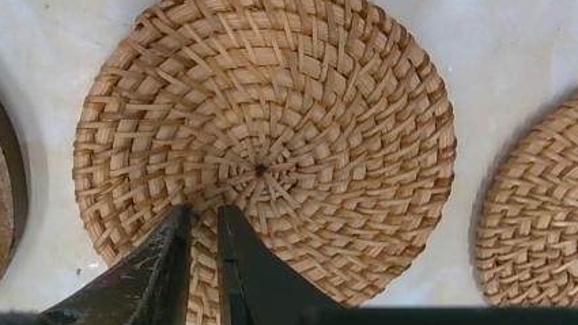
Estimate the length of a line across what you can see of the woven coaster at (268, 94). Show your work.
Real size ~ 10.4 cm
Edges: (73, 178), (451, 112)
Size in the image = sqrt((451 - 73)**2 + (178 - 112)**2) = 384 px
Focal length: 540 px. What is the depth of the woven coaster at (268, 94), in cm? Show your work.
Distance from the camera = focal length * real size / size in the image = 540 * 10.4 / 384 = 14.6 cm
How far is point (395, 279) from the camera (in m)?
0.162
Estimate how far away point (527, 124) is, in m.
0.150
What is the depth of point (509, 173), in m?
0.151
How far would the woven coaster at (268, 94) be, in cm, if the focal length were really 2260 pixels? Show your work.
Distance from the camera = focal length * real size / size in the image = 2260 * 10.4 / 384 = 61.2 cm
